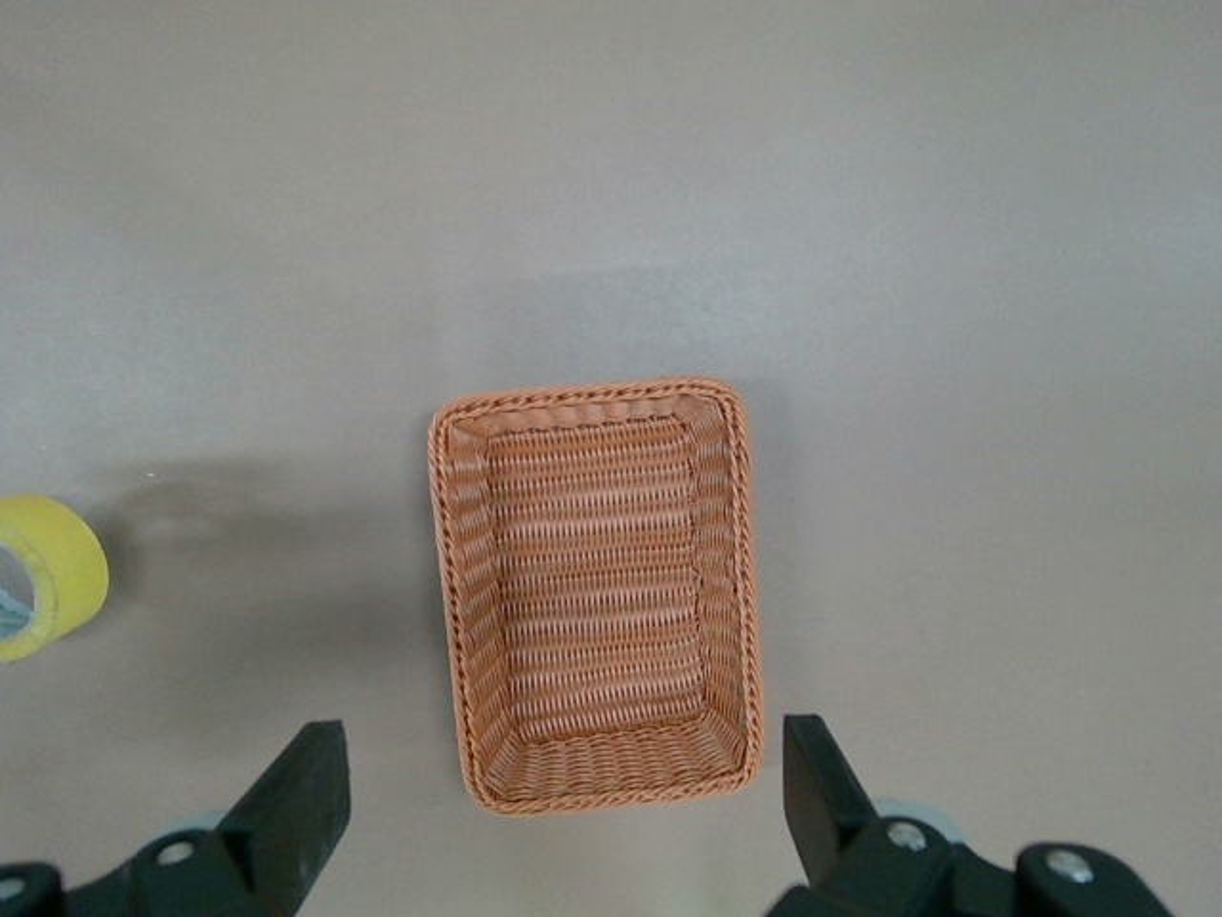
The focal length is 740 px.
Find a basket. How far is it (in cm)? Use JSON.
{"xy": [592, 507], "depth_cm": 62.6}
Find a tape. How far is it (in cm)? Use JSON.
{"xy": [48, 539], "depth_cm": 53.8}
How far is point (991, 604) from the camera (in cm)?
65.1
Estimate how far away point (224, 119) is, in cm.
58.6
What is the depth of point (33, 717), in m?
0.63
